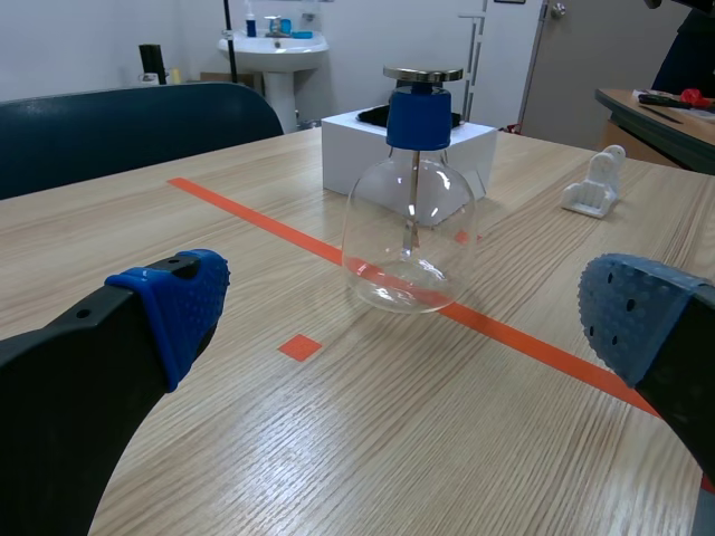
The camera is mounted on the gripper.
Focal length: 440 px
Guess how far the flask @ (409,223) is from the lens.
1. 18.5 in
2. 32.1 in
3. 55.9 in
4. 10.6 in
4.
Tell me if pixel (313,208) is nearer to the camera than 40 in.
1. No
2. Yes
2.
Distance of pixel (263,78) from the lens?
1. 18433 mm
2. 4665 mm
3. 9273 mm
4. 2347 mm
4.
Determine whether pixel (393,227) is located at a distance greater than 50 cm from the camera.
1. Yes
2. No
2.
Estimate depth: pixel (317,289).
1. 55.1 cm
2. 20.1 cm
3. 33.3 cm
3.
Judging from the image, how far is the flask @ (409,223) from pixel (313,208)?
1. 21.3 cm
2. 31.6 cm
1.
